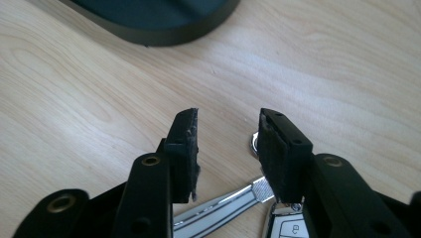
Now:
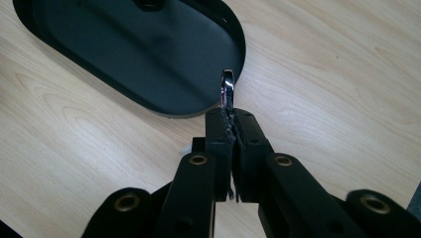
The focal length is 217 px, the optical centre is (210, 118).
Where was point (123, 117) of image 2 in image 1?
[81, 47]
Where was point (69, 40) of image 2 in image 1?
out of view
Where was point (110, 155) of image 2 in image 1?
[64, 100]
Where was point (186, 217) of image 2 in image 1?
on the gripper
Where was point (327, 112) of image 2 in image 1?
[373, 35]
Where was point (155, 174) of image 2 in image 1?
[128, 124]
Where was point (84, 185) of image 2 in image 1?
[27, 144]
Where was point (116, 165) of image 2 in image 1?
[72, 113]
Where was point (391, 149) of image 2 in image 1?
out of view
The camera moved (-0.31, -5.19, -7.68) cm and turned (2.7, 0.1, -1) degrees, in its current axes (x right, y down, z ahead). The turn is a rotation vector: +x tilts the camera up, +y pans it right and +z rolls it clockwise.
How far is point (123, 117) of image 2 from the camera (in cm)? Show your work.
Same point in image 1: (81, 47)
Lens distortion: small
With the camera's turn undone = (81, 47) rotated by (-2.7, -0.1, 1) degrees = (83, 56)
Shift in y = 56 − 117 = -61 px
Pixels from centre = 56 − 118 = -62 px
Depth = (focal length × move down − pixels from centre × move ahead) / shift = (217 × (-5.19) − (-62) × (-7.68)) / (-61) = (-1126.23 − 476.16) / (-61) = -1602.39 / (-61) = 26.3 cm
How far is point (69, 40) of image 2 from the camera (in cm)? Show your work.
Same point in image 1: out of view, so can't triangulate
Depth ≈ 27.3 cm
